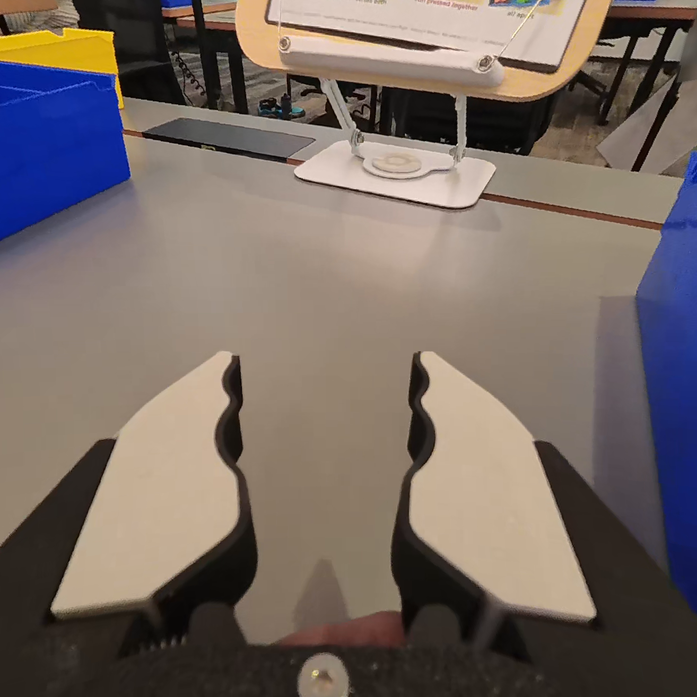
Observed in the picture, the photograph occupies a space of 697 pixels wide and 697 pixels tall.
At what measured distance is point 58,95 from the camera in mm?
417

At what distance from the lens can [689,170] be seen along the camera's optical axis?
1.022 ft

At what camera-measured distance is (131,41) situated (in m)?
1.396

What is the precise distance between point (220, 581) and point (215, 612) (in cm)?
1.1

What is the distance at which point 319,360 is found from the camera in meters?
0.292

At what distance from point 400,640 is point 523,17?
0.465m

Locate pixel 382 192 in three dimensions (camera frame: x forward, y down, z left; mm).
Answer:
(508, -172, -37)

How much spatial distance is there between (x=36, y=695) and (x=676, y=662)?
0.080 m

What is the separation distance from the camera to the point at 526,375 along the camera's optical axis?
0.947 ft

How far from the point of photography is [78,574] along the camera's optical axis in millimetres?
60

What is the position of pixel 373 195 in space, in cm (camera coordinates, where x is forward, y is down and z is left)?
(51.5, -17.2, -2.7)

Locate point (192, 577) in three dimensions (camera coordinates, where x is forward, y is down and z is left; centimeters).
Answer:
(6.0, 3.5, 2.4)

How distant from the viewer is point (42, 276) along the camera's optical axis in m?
0.359

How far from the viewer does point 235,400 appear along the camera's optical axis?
121mm

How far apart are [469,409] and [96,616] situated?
0.081m

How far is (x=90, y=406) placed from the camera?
0.251 m

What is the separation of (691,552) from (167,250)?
42.0cm
